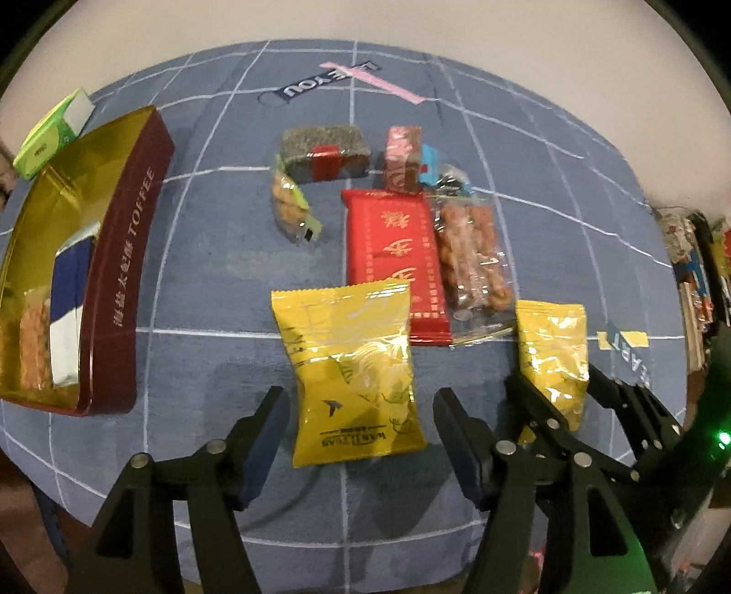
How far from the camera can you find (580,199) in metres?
0.238

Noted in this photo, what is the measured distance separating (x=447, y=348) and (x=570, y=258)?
168 mm

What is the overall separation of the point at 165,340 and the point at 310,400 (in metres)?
0.103

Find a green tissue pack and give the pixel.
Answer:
(50,133)

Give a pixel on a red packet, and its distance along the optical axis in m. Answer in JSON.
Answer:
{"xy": [392, 255], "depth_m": 0.165}

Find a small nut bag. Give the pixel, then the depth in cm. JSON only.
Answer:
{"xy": [287, 205], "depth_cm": 15.8}

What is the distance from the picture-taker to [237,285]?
161 millimetres

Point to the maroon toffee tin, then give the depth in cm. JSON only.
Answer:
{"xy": [133, 255], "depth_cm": 14.1}

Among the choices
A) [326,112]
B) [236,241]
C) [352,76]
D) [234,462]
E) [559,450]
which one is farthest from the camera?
[352,76]

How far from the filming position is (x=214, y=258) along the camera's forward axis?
0.533ft

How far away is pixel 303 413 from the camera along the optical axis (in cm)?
13.0

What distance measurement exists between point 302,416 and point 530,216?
243 mm

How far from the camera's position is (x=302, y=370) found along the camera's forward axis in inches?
5.21

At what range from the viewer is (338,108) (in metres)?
0.212

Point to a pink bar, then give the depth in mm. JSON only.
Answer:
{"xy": [402, 155], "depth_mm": 158}

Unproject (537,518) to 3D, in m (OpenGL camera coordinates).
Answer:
(0.137, -0.158, -0.142)

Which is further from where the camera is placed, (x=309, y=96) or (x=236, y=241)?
(x=309, y=96)

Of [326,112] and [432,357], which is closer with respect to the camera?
[432,357]

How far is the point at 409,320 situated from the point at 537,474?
109mm

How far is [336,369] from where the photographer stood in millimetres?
133

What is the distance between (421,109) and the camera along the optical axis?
0.228m

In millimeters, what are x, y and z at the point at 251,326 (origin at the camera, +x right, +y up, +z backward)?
(-64, -6, -156)

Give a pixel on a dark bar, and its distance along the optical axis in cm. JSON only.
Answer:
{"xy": [324, 155], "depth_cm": 16.4}
